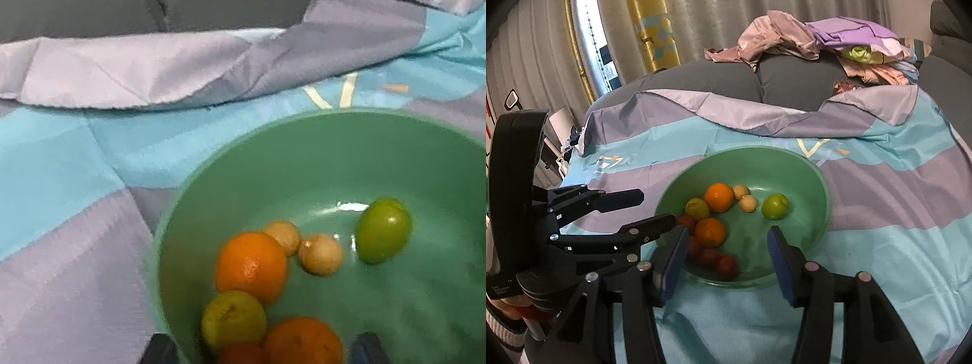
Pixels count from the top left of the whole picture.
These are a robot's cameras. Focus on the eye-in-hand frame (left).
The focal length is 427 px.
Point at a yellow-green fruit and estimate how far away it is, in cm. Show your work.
Pixel: (233, 320)
Edge pixels: (200, 330), (264, 309)
Span in pixels = √((264 - 200)² + (330 - 309)²) = 67 px
Physical span ≈ 3.4 cm
Distance = focal length × physical span / span in pixels = 427 × 3.4 / 67 = 21.7 cm
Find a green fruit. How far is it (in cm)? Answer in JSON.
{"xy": [382, 229], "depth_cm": 25.1}
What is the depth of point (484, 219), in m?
0.239
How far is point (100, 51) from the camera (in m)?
0.393
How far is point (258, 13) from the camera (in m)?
0.494
